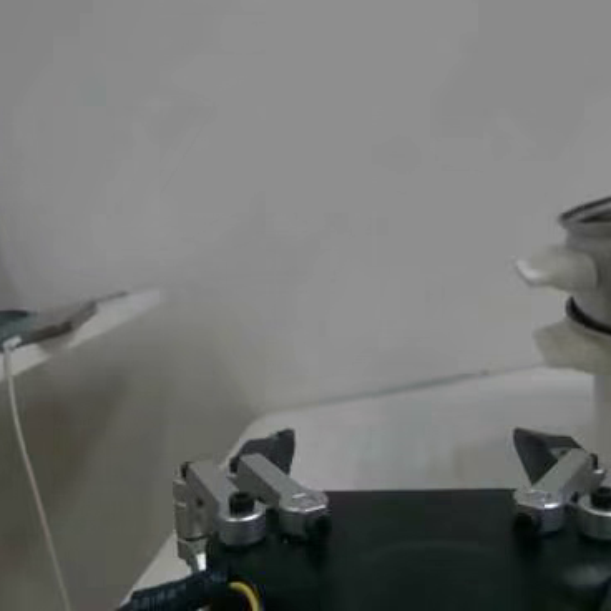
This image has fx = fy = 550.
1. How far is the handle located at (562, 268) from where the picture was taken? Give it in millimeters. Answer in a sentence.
The camera sees the handle located at (562, 268) at a depth of 368 millimeters.
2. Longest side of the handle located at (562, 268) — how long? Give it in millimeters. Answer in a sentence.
Measured along its longest side, the handle located at (562, 268) is about 55 millimeters.
